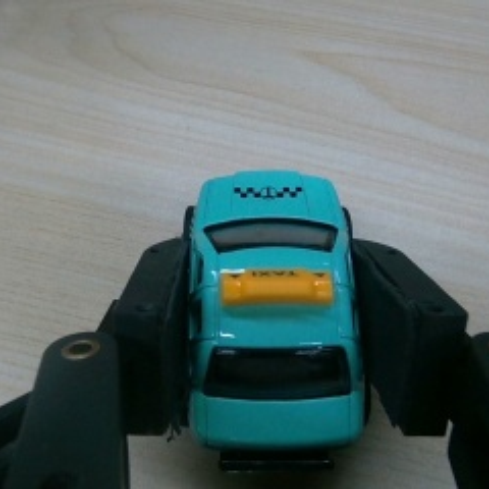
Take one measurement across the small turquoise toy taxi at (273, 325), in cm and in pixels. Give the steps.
True span: about 5.6 cm
Endpoints: (273, 172), (273, 449)
Apparent span = 449 - 172 = 277 px
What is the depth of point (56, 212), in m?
0.127
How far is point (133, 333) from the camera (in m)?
0.070
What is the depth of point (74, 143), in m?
0.136
